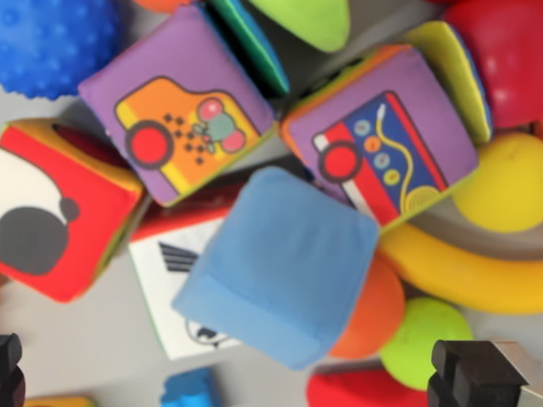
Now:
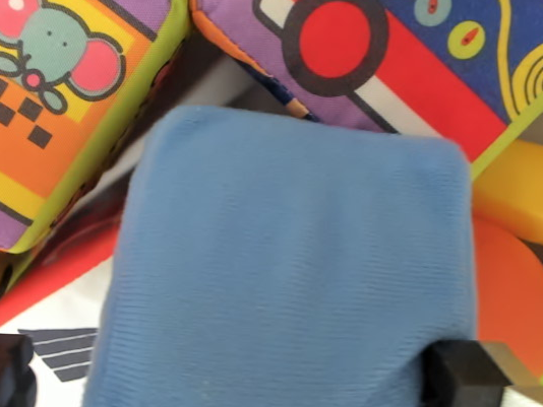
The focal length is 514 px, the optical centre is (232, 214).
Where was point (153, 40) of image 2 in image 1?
[260, 136]
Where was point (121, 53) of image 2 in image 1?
[245, 138]
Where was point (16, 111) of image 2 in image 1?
[194, 148]
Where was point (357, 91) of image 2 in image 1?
[343, 184]
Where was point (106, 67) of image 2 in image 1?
[237, 142]
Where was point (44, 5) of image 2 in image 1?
[222, 112]
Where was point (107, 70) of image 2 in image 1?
[237, 143]
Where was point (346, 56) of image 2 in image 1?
[338, 167]
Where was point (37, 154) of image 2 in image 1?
[195, 167]
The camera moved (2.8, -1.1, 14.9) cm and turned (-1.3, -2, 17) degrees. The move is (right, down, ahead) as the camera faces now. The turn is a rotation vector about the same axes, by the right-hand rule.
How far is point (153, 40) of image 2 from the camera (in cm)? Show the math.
Same point in image 1: (260, 136)
Lens distortion: small
Corrected for the turn = (260, 136) rotated by (1.3, 2, -17) degrees = (252, 117)
Disparity in x = 252 - 153 = 99 px
Pixels from centre = 252 - 232 = 20 px
Depth = (focal length * move right - pixels from centre * move ahead) / disparity = (514 * 2.8 - 20 * 14.9) / 99 = (1439.2 - 298) / 99 = 1141.2 / 99 = 11.5 cm
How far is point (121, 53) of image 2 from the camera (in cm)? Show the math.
Same point in image 1: (245, 138)
Lens distortion: small
Corrected for the turn = (245, 138) rotated by (1.3, 2, -17) degrees = (238, 123)
Disparity in x = 238 - 121 = 117 px
Pixels from centre = 238 - 232 = 6 px
Depth = (focal length * move right - pixels from centre * move ahead) / disparity = (514 * 2.8 - 6 * 14.9) / 117 = (1439.2 - 89.4) / 117 = 1349.8 / 117 = 11.5 cm
